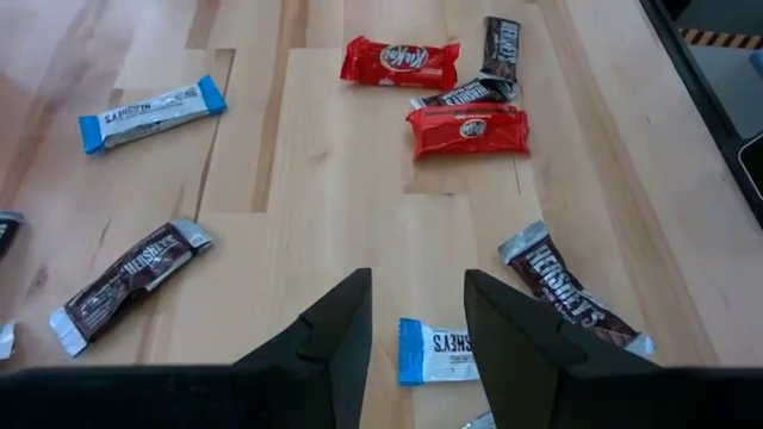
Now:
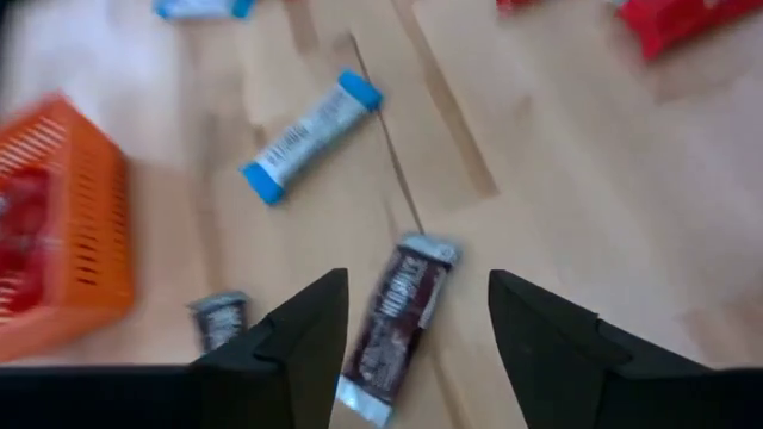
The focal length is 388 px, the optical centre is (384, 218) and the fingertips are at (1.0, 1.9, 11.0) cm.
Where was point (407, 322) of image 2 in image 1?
[136, 280]
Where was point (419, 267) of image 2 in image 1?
[171, 244]
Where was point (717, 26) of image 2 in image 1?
[467, 155]
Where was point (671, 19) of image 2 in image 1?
[436, 136]
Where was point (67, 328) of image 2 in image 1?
out of view
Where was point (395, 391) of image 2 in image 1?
[99, 331]
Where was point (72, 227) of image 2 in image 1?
out of view
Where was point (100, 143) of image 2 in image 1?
out of view
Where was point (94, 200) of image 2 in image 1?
out of view
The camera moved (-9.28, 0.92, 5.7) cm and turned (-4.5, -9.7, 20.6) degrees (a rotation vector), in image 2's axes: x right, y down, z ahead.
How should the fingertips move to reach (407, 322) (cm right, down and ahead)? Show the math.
Match in image 1: (136, 280)
Lens distortion: small
Without the rotation = (136, 280) rotated by (4.5, 9.7, -20.6) degrees = (250, 310)
Disparity in x = 250 - 407 = -157 px
Pixels from centre = 250 - 384 = -134 px
Depth = (focal length · move right - pixels from centre · move ahead) / disparity = (388 · (-9.28) - (-134) · 5.7) / (-157) = (-3600.64 - (-763.8)) / (-157) = -2836.84 / (-157) = 18.1 cm
Right of the camera = (x - centre x) · depth / focal length = (407 - 384) · 18.1 / 388 = 1.1 cm
Down from the camera = (y - centre y) · depth / focal length = (322 - 218) · 18.1 / 388 = 4.9 cm
From the fingertips = (right, down, depth) - fingertips = (1.1, 4.9, 18.1) - (1.0, 1.9, 11.0) = (0.1, 3.0, 7.1) cm
If I closed now, would that point be between the fingertips? no
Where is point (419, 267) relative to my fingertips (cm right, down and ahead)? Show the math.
Match in image 1: (171, 244)
Lens distortion: small
Without the rotation = (171, 244) rotated by (4.5, 9.7, -20.6) degrees = (265, 270)
Disparity in x = 265 - 419 = -154 px
Pixels from centre = 265 - 384 = -119 px
Depth = (focal length · move right - pixels from centre · move ahead) / disparity = (388 · (-9.28) - (-119) · 5.7) / (-154) = (-3600.64 - (-678.3)) / (-154) = -2922.34 / (-154) = 19.0 cm
Right of the camera = (x - centre x) · depth / focal length = (419 - 384) · 19.0 / 388 = 1.7 cm
Down from the camera = (y - centre y) · depth / focal length = (267 - 218) · 19.0 / 388 = 2.4 cm
From the fingertips = (right, down, depth) - fingertips = (1.7, 2.4, 19.0) - (1.0, 1.9, 11.0) = (0.7, 0.5, 8.0) cm
If I closed now, would that point be between the fingertips? no
